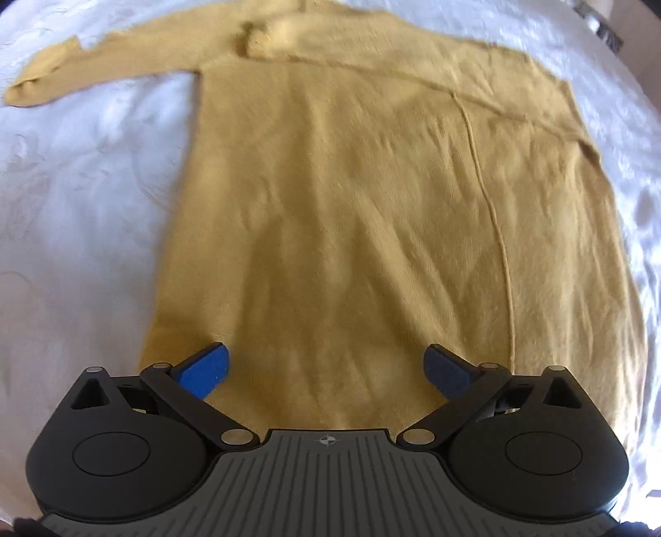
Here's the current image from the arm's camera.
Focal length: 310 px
Let me know the depth of the mustard-yellow sweater at [351, 215]. Answer in centimetres. -> 16.3
What's the extra depth of the point at [320, 121] beyond the point at [111, 330]? Answer in centimetres. -> 5.4
Which is more close to camera, the point at [423, 58] or the point at [417, 293]? -> point at [417, 293]
I want to know how far the mustard-yellow sweater at [351, 215] is from the point at [499, 231]. Answer in centimetres. -> 9.8
The point at [127, 290] is how far from the point at [320, 121]? Answer in centimetres. -> 15.5
Depth of the point at [499, 231] from the viewer? Answer in centimetres. -> 17.4
